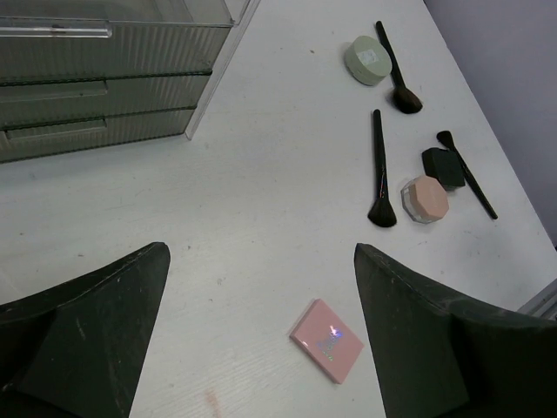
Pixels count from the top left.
From where the camera sits, does the spot at 270,259 lie nearer than the spot at 60,113? Reply YES or NO.
NO
Is the spot at 381,346 in front of the spot at 22,253, as seen from the camera? Reply YES or NO.
YES
Tell me if the spot at 350,136 is beyond 100 cm from the camera. Reply YES or NO.
NO
